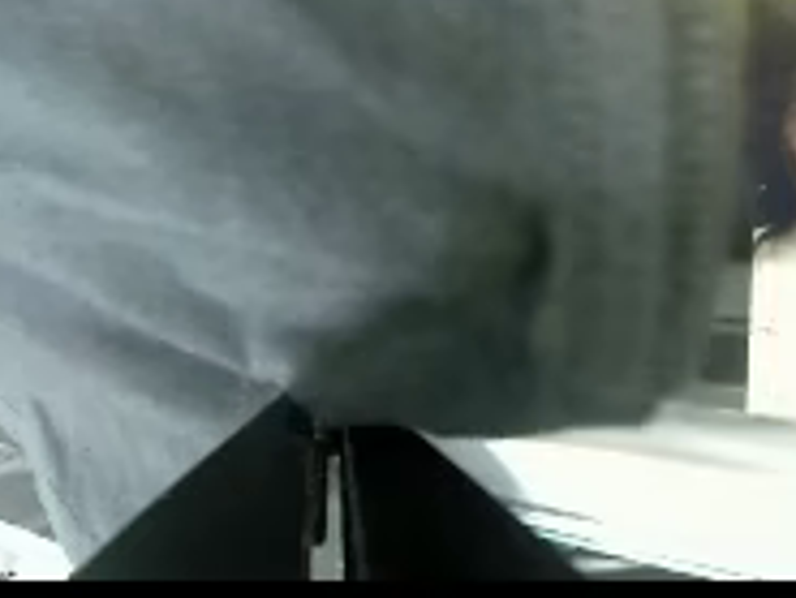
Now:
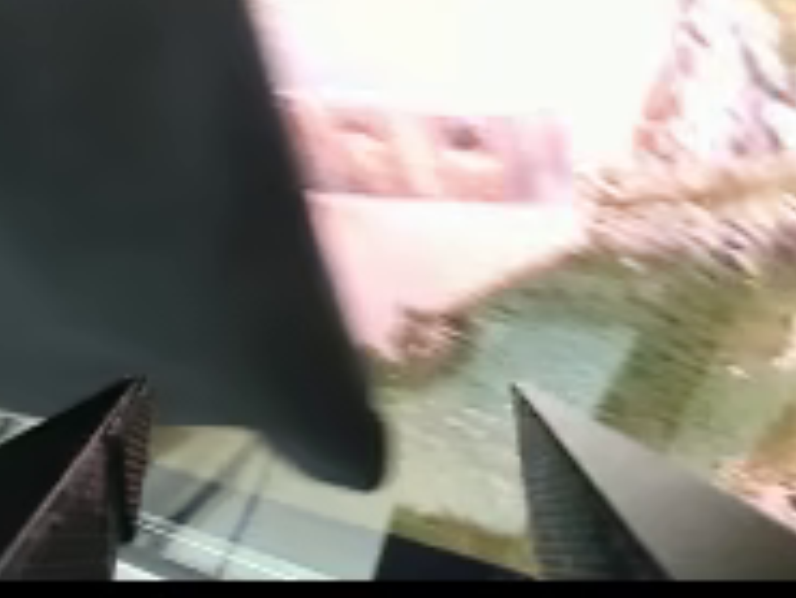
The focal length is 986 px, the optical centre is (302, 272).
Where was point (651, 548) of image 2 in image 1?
on the gripper
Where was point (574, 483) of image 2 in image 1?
on the gripper
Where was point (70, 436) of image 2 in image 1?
on the gripper
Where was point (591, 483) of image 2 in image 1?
on the gripper
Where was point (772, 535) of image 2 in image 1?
on the gripper
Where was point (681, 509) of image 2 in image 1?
on the gripper
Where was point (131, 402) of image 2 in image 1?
on the gripper
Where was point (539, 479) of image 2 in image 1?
on the gripper
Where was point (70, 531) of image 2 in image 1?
on the gripper
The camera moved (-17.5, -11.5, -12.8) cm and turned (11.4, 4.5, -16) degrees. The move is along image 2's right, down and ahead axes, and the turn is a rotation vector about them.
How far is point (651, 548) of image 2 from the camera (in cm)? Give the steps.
Match in image 1: it moves with the camera, so can't triangulate
Estimated depth ≈ 11.3 cm
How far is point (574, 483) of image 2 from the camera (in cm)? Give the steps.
Match in image 1: it moves with the camera, so can't triangulate
Estimated depth ≈ 13.5 cm
